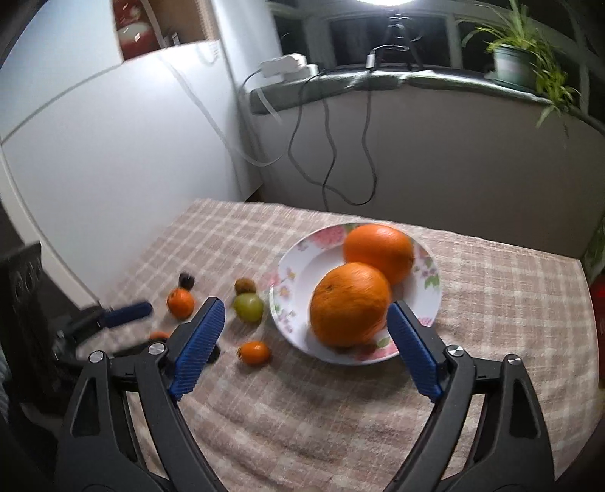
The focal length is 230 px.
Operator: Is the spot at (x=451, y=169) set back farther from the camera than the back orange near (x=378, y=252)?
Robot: yes
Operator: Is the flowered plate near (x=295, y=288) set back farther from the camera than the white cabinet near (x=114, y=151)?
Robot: no
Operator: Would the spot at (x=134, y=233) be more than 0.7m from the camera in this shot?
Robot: no
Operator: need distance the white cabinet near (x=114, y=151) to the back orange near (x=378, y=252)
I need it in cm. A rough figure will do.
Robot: roughly 51cm
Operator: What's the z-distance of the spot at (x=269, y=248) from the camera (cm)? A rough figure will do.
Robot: roughly 34cm
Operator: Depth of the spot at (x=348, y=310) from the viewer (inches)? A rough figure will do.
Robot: roughly 6in
